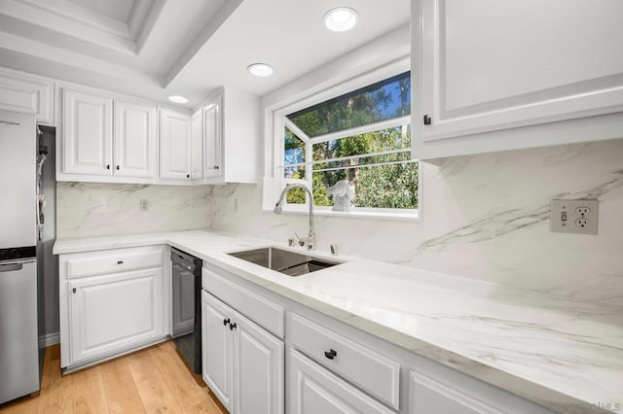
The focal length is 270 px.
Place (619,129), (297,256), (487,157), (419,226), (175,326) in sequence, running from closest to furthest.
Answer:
(619,129) < (487,157) < (419,226) < (297,256) < (175,326)

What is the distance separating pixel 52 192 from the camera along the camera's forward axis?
7.47 ft

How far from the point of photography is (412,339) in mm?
692

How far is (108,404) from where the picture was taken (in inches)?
65.2

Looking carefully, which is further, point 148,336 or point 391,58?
point 148,336

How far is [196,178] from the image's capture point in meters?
2.64

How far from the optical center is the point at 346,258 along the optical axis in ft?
5.23

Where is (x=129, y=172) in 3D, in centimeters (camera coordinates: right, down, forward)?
(-157, -30, 236)

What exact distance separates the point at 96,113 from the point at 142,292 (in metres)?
1.48

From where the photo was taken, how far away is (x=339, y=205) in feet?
6.06

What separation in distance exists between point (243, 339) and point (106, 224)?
200cm

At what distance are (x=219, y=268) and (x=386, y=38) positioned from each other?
1.56 meters

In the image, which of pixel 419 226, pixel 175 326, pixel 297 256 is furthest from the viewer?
pixel 175 326

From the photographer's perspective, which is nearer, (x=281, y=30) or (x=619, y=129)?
(x=619, y=129)

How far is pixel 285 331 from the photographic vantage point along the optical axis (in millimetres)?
1118

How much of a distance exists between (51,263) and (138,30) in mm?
1999

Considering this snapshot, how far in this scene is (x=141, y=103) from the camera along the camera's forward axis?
2.42 metres

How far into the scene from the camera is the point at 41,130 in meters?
2.12

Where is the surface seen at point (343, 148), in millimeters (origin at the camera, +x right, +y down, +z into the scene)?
(226, -421, 1956)

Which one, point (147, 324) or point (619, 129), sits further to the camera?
point (147, 324)

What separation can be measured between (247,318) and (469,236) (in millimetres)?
1091

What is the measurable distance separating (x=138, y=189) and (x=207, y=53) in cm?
165

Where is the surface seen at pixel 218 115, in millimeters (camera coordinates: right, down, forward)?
(-774, -765, 2279)
